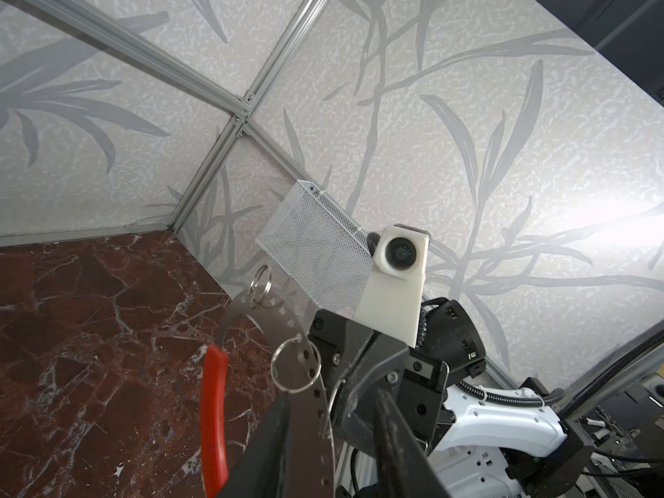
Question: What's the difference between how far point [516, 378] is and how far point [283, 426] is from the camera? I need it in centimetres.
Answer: 59.2

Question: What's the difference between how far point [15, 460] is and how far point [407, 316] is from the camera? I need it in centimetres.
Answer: 12.3

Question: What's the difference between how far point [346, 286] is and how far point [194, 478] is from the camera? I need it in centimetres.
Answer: 31.0

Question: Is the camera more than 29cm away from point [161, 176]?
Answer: Yes.

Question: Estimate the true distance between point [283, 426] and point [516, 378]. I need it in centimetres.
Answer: 78.9

